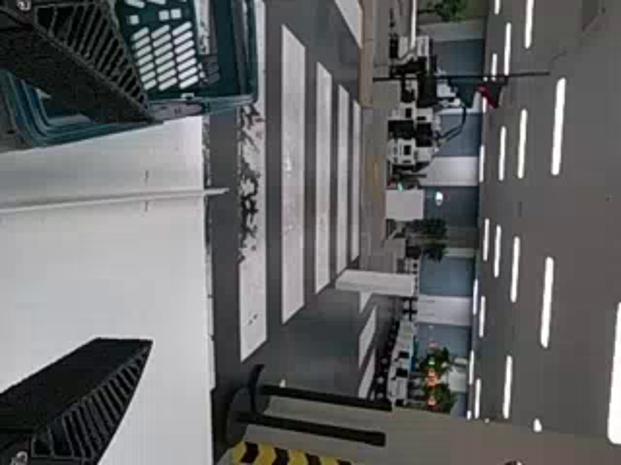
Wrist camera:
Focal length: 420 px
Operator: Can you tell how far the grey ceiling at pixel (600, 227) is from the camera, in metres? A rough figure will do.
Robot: approx. 4.17 m
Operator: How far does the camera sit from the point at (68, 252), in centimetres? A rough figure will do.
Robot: approx. 42 cm
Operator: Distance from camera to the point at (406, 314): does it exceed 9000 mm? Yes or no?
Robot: yes
